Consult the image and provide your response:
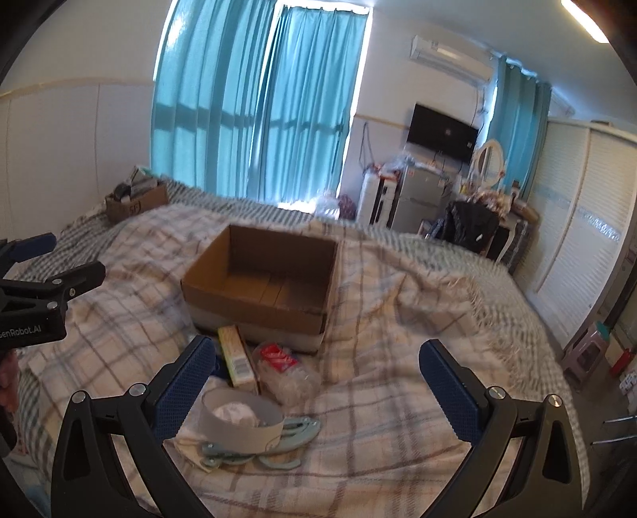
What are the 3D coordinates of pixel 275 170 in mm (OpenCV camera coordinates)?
(-470, -1044, 2487)

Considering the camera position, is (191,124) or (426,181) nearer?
(191,124)

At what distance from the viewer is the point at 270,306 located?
312 mm

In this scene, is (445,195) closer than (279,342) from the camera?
No

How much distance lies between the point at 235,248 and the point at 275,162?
2.25m

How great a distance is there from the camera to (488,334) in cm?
34.3

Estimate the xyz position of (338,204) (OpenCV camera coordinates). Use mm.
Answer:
(180, -583, 2219)

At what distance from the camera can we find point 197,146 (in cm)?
127.1

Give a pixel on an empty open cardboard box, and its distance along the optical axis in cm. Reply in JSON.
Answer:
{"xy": [262, 279], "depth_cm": 50.3}

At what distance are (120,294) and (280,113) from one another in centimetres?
248.3

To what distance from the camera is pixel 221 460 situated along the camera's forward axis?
16.8 centimetres

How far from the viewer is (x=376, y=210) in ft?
6.90

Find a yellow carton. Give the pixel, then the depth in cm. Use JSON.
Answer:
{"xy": [236, 356], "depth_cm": 27.1}

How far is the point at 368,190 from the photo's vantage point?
203.5 cm

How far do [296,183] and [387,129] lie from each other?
3.680 feet

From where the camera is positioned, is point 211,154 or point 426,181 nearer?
point 211,154

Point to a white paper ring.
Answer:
(238, 420)

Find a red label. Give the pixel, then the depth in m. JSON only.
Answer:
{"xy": [285, 368], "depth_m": 0.286}

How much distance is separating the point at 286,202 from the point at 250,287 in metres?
2.32

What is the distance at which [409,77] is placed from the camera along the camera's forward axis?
1.74 meters

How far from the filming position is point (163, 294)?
0.37 m
